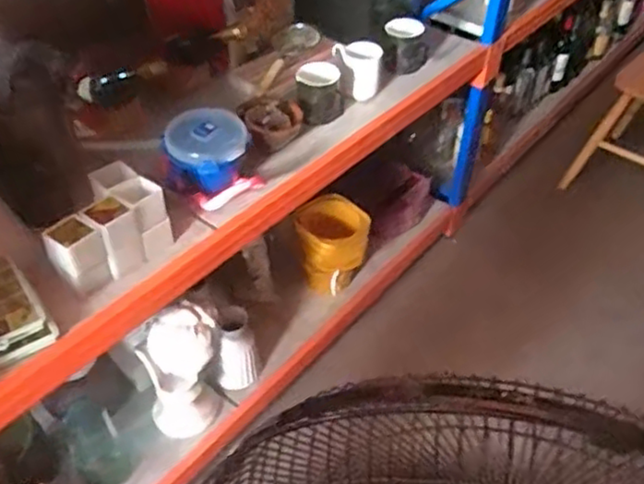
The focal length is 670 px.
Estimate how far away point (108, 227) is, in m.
0.983
